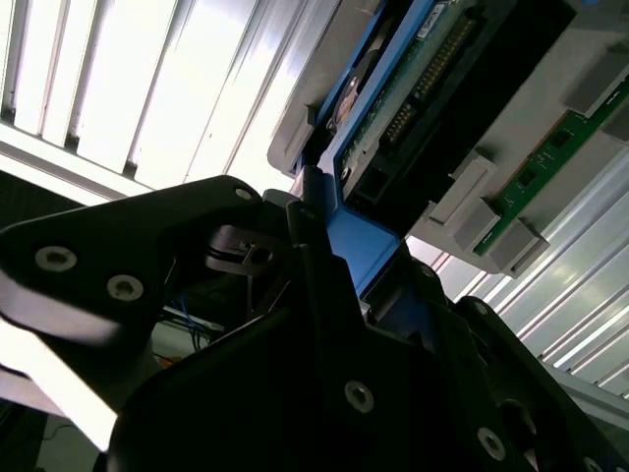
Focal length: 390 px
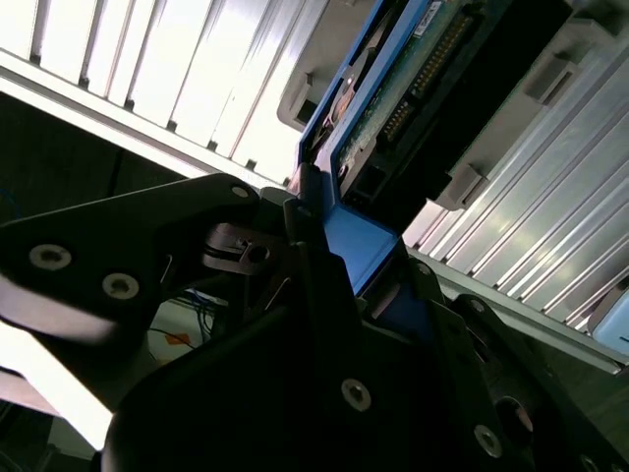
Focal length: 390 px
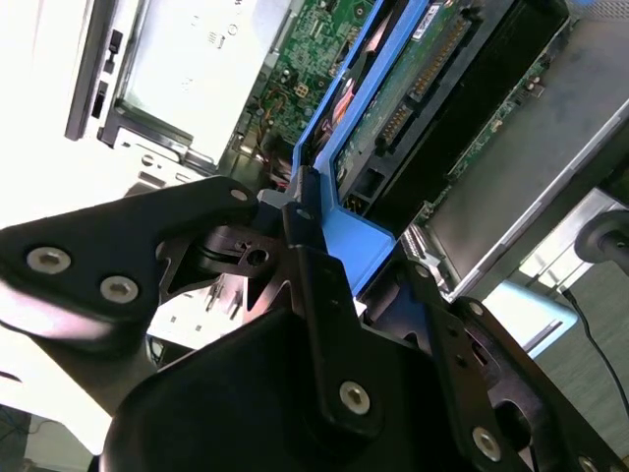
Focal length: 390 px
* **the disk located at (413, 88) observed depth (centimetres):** 11.8
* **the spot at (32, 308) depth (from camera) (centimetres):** 6.2
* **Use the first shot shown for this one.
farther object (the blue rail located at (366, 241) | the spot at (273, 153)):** spot at (273, 153)
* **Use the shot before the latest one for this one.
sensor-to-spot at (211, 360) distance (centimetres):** 6.6
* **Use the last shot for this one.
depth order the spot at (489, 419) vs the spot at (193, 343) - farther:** spot at (193, 343)
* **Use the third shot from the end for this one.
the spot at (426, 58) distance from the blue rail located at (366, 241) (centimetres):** 5.1
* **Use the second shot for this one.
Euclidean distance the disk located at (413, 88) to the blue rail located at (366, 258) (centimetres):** 5.6
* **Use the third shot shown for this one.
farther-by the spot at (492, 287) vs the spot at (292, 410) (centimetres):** 27.5
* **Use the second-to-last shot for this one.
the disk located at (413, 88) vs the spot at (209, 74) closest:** disk located at (413, 88)
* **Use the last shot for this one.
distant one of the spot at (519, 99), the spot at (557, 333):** spot at (557, 333)
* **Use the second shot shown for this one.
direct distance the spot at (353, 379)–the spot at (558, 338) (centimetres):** 54.6
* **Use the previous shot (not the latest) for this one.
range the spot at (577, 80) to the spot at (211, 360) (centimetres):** 39.9
